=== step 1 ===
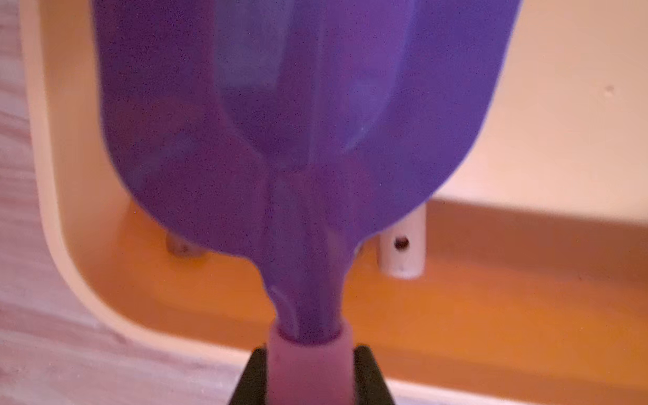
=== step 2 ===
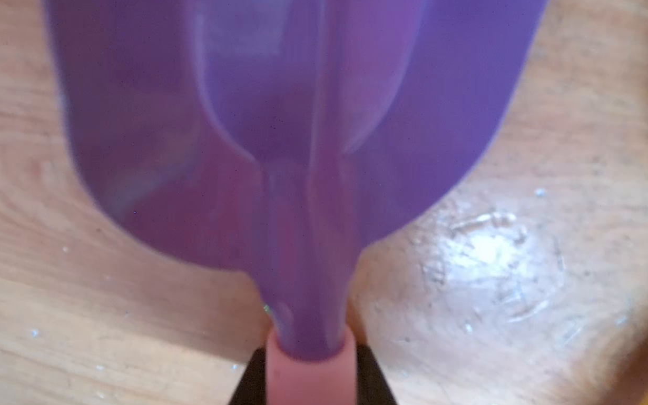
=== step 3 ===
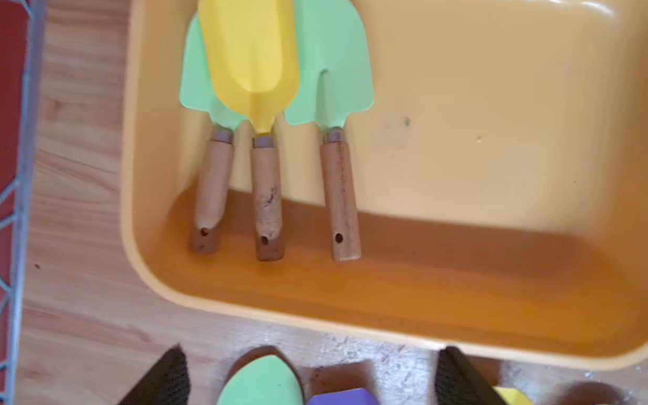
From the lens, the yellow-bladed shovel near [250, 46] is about 23.9 cm away.
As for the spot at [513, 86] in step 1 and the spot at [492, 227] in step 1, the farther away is the spot at [492, 227] in step 1.
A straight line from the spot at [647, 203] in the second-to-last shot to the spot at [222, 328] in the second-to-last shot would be 9.9 cm long.
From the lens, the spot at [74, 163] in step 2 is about 7.5 cm away.
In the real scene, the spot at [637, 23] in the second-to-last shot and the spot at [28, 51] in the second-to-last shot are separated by 11.2 cm, point to point.
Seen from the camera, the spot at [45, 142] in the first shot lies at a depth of 12.2 cm.
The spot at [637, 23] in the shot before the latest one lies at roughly 6.0 cm from the camera.
